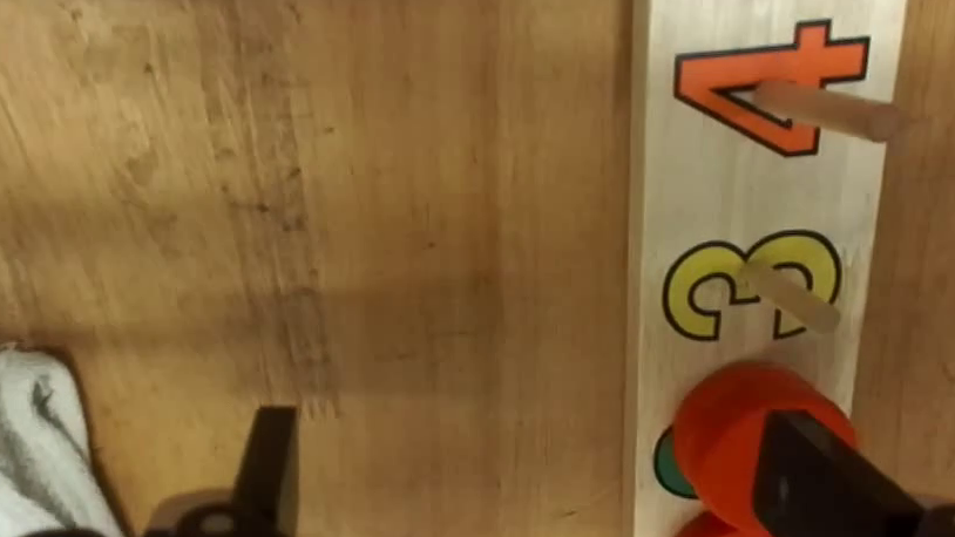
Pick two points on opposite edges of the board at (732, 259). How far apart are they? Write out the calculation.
Real size ≈ 5.5 cm
Opposite edges: (629, 257), (870, 263)
Apparent size = √((870 − 629)² + (263 − 257)²) = 241 px
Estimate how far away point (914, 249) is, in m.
0.211
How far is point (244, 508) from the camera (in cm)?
12.0
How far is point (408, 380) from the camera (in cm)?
22.2
